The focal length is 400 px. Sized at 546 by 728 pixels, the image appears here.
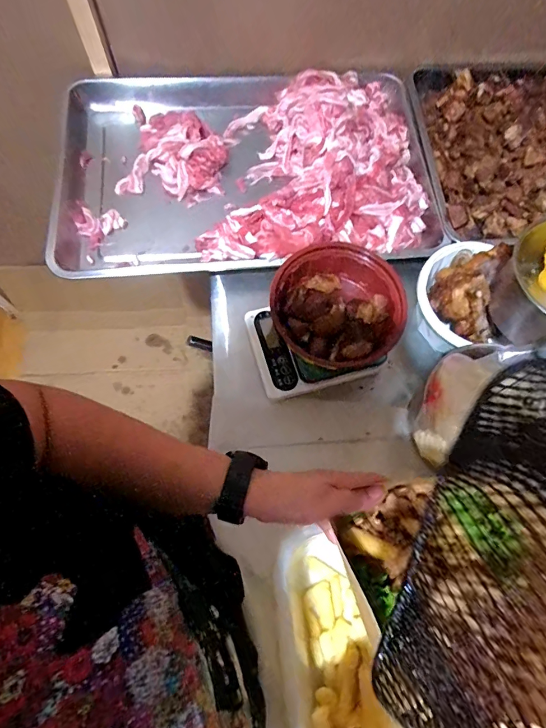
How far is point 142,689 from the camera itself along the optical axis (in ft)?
0.59

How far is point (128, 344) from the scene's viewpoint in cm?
151.4

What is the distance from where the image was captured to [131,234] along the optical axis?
65.3 centimetres

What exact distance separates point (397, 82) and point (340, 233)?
0.40 m

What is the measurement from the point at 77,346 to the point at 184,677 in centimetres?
150.7

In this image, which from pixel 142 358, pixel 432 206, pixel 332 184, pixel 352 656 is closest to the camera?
pixel 352 656

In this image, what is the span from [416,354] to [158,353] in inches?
44.57

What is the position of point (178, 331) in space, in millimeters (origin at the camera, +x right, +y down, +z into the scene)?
(-358, -122, 1521)

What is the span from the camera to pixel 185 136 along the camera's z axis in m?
0.67

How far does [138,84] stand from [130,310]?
35.65 inches

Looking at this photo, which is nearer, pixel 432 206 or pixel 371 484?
pixel 371 484

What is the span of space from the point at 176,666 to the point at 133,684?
0.03m

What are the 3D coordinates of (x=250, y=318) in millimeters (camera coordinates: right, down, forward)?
(-33, -65, 580)

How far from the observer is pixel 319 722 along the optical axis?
37.7 centimetres

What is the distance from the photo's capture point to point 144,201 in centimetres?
67.5

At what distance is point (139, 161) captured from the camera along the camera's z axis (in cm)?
66.9

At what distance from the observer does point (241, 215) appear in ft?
2.00

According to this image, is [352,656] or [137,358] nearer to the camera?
[352,656]

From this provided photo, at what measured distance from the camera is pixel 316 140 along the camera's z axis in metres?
0.58

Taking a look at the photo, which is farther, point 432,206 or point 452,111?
point 452,111

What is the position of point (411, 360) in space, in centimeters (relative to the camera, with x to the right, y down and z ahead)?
(20.1, -0.5, 58.4)

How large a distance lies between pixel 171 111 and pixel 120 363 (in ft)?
3.25

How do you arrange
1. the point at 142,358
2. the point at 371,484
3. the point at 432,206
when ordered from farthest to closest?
the point at 142,358 > the point at 432,206 > the point at 371,484
